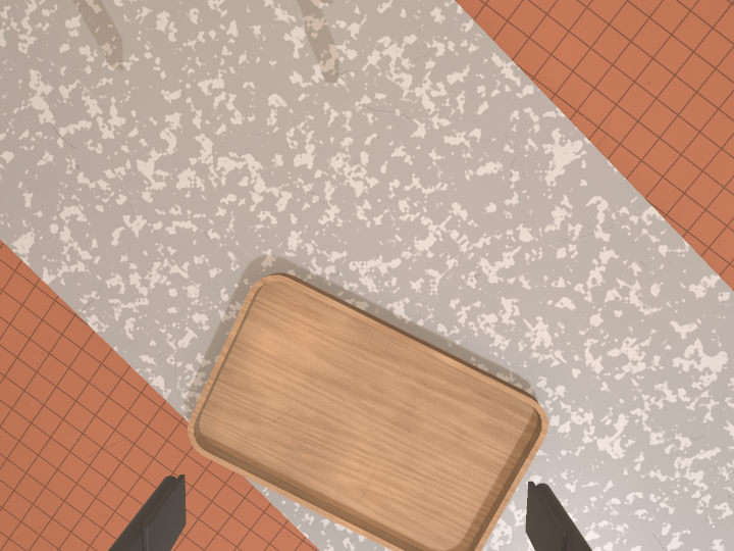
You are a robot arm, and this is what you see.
the tray at (x=364, y=421) observed depth - 0.284 m
the point at (x=687, y=542) depth value - 0.283 m
Euclidean distance the point at (x=344, y=184) to the tray at (x=364, y=421) - 0.132 m
the point at (x=358, y=357) z distance from camera - 0.280 m
point-to-point distance the point at (x=31, y=337)–the point at (x=358, y=357) - 0.192 m
